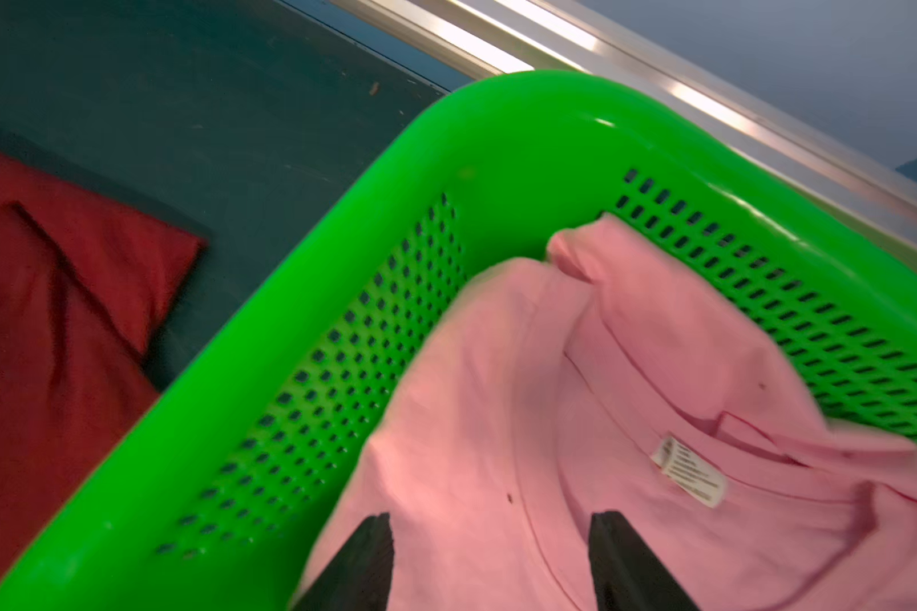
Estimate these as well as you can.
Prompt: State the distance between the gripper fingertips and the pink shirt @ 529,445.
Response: 3.3 in

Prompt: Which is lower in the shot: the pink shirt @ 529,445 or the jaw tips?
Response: the jaw tips

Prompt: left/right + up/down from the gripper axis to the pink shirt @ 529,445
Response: right: 0.8 in and down: 1.3 in

